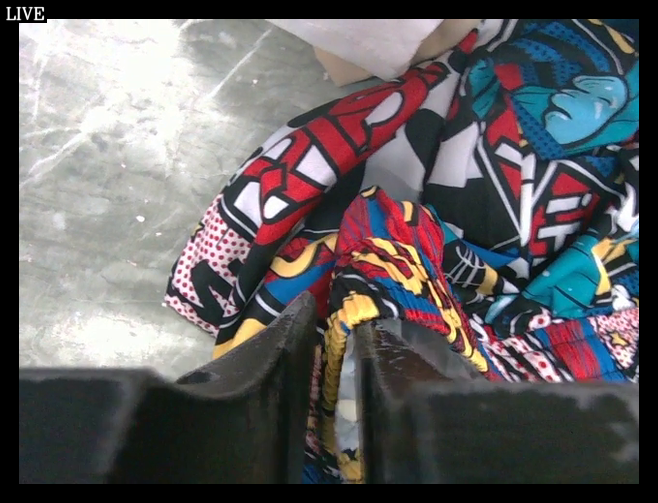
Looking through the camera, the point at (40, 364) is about 20.4 cm away.
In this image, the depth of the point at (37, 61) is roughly 19.1 cm.
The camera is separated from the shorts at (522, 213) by 19.5 cm.
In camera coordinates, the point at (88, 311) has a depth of 20.7 cm.
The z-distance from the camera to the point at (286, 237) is 17.4 cm.
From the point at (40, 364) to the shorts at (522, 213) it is 24.1 cm.
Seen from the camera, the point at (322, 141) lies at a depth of 17.2 cm.
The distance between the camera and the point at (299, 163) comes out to 17.1 cm.
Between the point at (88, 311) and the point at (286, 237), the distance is 11.1 cm.
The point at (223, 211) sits 17.9 cm from the camera.
